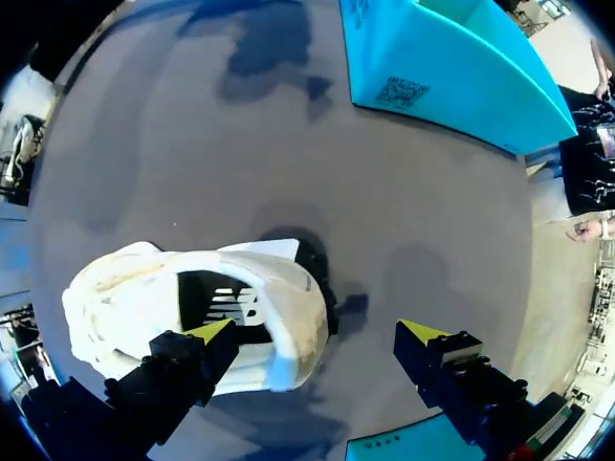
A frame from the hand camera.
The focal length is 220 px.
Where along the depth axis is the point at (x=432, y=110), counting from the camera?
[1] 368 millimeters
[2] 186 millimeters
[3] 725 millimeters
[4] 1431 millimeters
2
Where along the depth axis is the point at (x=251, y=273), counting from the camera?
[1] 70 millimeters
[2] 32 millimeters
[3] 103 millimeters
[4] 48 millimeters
3
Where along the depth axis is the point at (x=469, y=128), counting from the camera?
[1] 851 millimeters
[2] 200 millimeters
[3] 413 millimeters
2
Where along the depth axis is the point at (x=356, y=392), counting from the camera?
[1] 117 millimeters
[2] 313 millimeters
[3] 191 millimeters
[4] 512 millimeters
3
